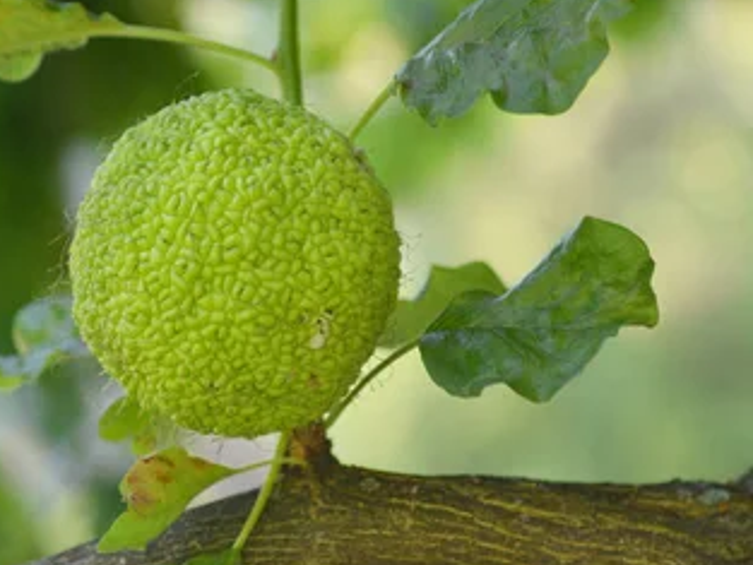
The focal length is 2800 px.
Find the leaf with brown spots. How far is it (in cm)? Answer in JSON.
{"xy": [159, 496], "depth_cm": 86.1}
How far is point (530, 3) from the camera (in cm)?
84.3
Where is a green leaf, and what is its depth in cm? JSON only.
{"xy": [542, 22], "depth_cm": 83.5}
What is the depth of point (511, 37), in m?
0.839
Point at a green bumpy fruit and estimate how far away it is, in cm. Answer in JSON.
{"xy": [234, 265], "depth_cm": 82.9}
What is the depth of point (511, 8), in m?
0.846
